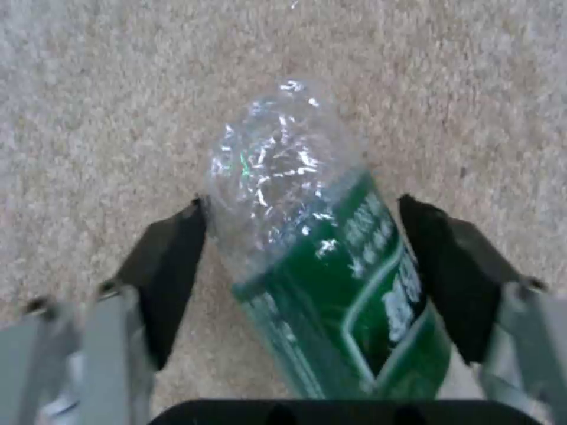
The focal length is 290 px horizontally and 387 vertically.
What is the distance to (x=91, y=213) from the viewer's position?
0.429 feet

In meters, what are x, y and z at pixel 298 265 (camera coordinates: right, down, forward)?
(0.005, 0.013, 0.097)

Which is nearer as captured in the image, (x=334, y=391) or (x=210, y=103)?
(x=334, y=391)

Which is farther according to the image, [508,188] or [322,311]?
[508,188]

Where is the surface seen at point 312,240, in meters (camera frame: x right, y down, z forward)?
(0.009, 0.007, 0.096)

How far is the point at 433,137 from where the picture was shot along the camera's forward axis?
13.8 cm

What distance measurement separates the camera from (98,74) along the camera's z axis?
13.1cm

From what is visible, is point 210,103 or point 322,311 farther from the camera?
point 210,103

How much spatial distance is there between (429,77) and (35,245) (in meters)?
0.193

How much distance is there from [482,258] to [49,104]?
181 mm

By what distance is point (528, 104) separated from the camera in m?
0.140

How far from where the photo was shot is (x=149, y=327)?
0.083 meters

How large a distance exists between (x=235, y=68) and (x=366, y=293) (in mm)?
95

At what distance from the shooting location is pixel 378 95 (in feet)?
0.447

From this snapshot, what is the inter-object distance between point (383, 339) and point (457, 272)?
0.031 metres

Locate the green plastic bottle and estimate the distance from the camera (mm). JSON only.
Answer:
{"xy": [331, 265], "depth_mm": 95}

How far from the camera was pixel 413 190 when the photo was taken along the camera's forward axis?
0.450ft

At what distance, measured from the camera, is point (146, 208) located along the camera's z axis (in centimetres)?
13.2
